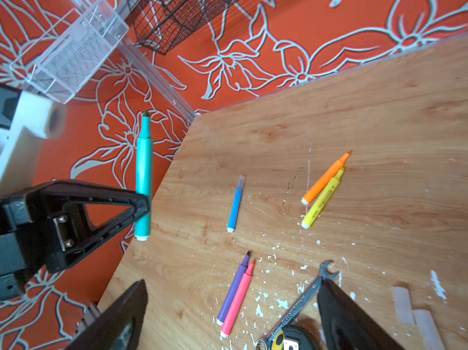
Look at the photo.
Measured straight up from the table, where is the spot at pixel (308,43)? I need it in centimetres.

Its height is 7.6 cm.

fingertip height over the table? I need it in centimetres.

I'd estimate 26.0 cm.

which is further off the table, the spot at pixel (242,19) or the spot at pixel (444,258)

It's the spot at pixel (242,19).

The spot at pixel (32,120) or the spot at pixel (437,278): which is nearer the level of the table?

The spot at pixel (437,278) is lower.

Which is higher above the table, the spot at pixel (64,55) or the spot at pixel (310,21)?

It's the spot at pixel (64,55).

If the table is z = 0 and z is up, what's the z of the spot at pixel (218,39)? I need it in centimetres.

Its height is 18.9 cm.

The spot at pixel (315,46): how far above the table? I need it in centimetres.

It's 6.5 cm up.

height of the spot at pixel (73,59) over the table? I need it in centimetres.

It's 38.9 cm up.

